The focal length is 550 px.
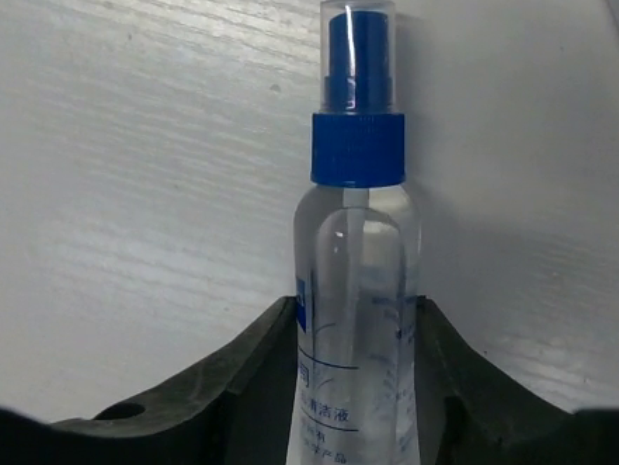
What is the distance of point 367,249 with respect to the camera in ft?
0.41

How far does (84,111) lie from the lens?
0.514 feet

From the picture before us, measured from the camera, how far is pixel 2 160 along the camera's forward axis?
0.16 metres

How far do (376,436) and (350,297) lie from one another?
1.46 inches

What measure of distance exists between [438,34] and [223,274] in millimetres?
89

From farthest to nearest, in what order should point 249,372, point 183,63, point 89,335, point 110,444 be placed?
1. point 89,335
2. point 183,63
3. point 249,372
4. point 110,444

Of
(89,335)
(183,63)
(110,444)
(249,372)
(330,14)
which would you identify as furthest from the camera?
(89,335)

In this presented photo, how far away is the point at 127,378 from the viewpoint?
179mm

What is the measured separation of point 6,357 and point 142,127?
0.09 meters

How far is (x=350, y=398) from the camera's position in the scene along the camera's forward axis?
13.2 cm

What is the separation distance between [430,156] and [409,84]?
19mm

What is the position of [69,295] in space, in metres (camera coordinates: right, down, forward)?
(-0.071, 0.019, 0.173)

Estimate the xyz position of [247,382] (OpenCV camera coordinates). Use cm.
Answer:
(-1.0, 2.4, 8.9)

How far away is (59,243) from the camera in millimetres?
169

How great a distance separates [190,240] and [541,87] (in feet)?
0.34

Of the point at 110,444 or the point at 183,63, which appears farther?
the point at 183,63

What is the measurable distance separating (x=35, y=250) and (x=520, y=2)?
0.494 ft

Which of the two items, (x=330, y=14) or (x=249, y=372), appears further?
(x=330, y=14)

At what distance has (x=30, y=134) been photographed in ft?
0.53

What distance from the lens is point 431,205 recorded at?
148 millimetres

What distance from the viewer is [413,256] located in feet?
0.43

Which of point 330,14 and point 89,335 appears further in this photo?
point 89,335

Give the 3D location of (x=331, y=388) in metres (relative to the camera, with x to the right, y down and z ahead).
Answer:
(0.006, 0.038, 0.133)
